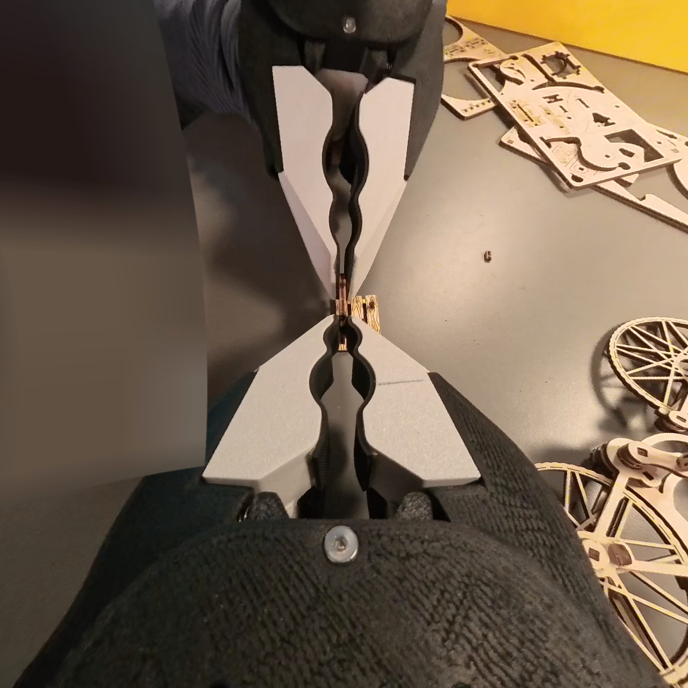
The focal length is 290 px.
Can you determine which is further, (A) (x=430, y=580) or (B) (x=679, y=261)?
(B) (x=679, y=261)

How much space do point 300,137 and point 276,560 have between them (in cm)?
15.4

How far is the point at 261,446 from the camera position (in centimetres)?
7.2

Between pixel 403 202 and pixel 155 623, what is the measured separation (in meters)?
0.229

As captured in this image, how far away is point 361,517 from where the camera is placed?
13.3cm

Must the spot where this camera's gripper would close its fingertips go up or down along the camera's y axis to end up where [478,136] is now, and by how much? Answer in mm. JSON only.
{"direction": "up", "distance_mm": 154}

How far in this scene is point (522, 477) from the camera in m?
0.064

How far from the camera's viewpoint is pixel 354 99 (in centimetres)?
15.5

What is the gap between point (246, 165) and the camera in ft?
0.747

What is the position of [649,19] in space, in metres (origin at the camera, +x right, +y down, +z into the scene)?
(0.254, -0.270, 0.240)

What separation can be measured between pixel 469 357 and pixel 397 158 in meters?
0.109

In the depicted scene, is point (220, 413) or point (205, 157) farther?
point (205, 157)

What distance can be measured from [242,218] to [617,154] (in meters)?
0.276

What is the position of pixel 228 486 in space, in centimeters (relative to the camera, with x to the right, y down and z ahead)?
(-2.6, 3.2, 6.4)

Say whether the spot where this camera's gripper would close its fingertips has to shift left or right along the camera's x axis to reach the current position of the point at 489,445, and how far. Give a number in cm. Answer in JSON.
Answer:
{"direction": "right", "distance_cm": 3.6}

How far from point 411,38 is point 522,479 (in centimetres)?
17.5

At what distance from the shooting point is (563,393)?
6.01 inches

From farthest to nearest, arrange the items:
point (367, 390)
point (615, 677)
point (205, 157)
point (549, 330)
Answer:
point (205, 157) > point (549, 330) > point (367, 390) > point (615, 677)

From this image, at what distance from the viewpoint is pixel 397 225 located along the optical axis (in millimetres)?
200

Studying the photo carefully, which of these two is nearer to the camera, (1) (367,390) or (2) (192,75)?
(1) (367,390)

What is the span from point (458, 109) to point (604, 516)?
0.953ft

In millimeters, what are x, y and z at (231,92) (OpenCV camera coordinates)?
(-81, -180, 207)

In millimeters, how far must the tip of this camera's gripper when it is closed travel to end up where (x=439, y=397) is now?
79

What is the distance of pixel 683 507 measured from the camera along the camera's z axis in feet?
0.430

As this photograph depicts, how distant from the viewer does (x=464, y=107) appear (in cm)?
24.0

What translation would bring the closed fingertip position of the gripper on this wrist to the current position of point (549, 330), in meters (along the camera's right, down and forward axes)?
(0.119, 0.006, 0.013)

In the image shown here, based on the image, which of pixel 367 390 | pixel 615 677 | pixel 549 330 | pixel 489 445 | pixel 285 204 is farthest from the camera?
pixel 285 204
